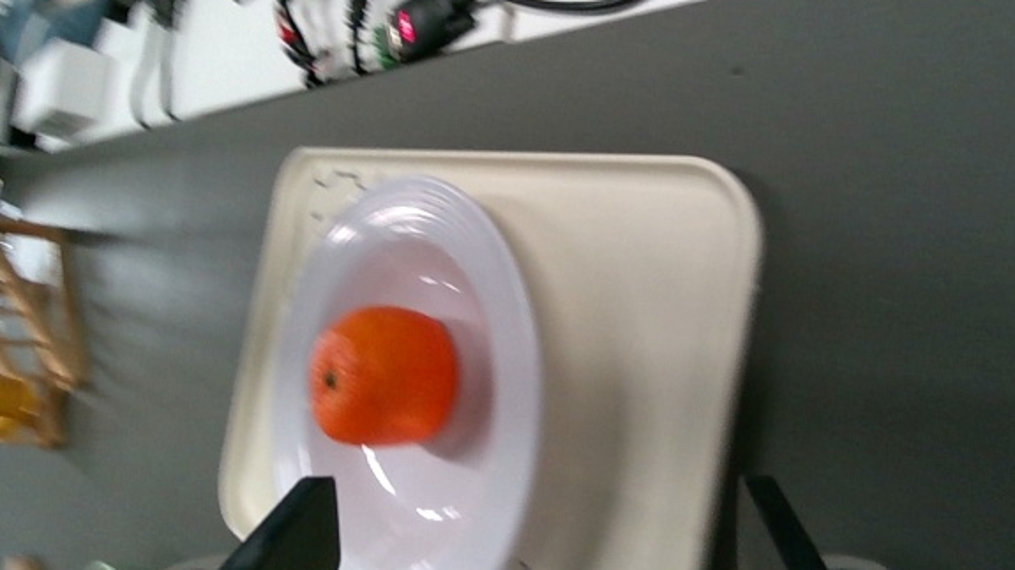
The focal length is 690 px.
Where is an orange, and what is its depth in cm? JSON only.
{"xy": [382, 366], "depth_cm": 30.2}
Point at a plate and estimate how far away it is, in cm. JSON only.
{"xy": [433, 510], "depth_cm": 34.6}
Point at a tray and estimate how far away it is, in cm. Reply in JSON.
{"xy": [638, 247], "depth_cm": 28.0}
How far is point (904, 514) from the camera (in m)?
0.205
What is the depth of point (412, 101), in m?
0.412
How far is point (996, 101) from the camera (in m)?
0.204
